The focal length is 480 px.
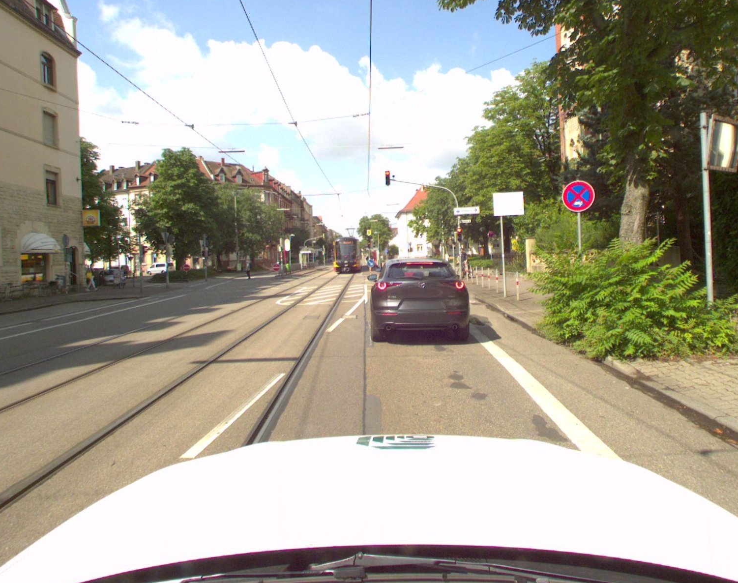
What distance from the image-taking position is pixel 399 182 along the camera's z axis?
2762 cm

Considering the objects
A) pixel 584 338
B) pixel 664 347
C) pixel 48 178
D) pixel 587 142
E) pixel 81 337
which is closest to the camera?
pixel 664 347

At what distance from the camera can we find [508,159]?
32060mm

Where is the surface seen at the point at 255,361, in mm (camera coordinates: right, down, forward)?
(-1671, 1009, 7322)

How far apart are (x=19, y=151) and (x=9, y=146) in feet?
2.32

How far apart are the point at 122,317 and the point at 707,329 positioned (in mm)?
15891

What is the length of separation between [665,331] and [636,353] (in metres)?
0.59

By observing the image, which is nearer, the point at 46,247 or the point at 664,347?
the point at 664,347

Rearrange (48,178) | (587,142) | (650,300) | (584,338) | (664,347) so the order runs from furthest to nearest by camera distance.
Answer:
(48,178)
(587,142)
(584,338)
(650,300)
(664,347)

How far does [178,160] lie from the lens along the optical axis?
48.3m

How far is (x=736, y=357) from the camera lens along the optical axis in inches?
242

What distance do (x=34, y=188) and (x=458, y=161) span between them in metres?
40.3

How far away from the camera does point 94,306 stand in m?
22.4

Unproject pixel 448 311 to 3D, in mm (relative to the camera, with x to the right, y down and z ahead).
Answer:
(1383, 320, 8164)

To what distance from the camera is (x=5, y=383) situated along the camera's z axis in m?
6.89

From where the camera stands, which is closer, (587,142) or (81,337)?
(81,337)

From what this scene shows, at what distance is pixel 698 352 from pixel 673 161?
22.5ft

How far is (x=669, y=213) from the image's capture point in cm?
1514

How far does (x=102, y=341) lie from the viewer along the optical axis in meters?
10.3

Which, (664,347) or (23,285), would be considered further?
(23,285)

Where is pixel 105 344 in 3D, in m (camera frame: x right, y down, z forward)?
(-5.23, 1.01, 9.88)

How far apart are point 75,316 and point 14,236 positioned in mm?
11464

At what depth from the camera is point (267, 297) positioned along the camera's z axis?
807 inches
